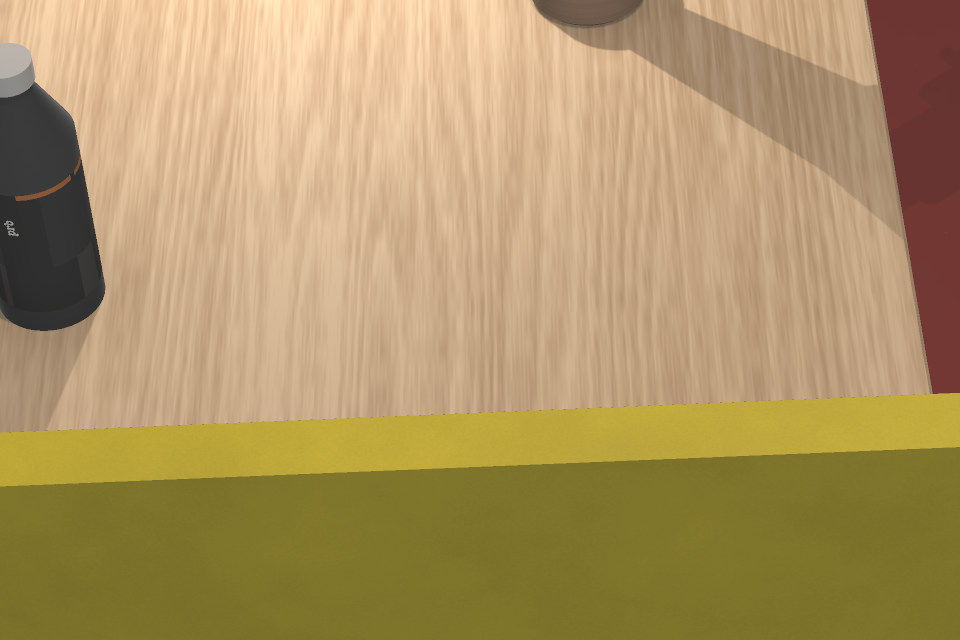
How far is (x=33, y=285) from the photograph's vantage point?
5.424 ft

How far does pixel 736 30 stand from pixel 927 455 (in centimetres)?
107.2

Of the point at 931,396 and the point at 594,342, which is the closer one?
the point at 931,396

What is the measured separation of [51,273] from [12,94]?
0.119 metres

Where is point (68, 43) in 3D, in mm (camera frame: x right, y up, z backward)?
(-259, 174, -1863)

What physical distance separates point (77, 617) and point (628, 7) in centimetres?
107.1

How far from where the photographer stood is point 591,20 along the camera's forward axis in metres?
1.842

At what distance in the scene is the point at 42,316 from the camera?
5.480 ft

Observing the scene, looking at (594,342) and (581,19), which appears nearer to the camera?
(594,342)

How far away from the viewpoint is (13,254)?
1.639 m

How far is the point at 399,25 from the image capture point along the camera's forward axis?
6.101ft

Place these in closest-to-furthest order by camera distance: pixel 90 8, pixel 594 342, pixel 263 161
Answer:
pixel 594 342 → pixel 263 161 → pixel 90 8

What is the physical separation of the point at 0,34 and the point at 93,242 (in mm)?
262

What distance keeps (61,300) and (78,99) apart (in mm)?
202

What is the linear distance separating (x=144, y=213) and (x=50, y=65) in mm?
157

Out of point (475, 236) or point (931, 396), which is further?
point (475, 236)

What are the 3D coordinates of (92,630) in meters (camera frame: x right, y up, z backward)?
(-0.110, -0.088, -0.838)

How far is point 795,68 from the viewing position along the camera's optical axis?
181.1cm

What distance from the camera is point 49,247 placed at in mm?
1636

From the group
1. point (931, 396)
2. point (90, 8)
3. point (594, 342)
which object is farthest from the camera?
point (90, 8)

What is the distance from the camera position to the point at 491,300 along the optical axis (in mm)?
1679

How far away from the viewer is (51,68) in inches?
72.66

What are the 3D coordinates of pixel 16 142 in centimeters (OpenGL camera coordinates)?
(-24.9, 9.5, -158.9)
